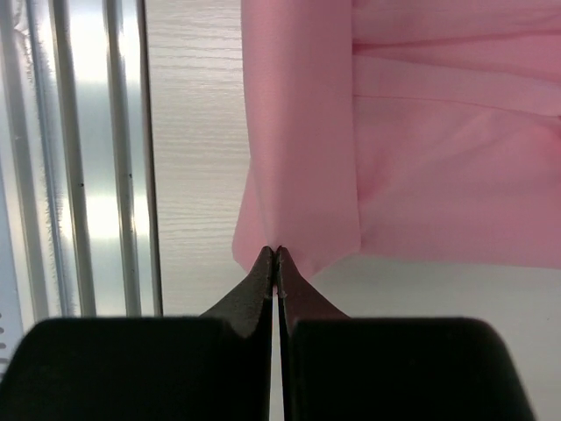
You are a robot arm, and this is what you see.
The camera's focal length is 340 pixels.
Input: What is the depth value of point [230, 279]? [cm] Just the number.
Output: 21.4
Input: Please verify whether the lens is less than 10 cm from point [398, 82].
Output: No
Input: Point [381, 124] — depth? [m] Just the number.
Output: 0.192
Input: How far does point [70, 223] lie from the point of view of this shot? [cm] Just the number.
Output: 20.7
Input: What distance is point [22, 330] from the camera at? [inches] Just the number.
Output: 8.6
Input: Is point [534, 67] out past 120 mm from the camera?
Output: Yes
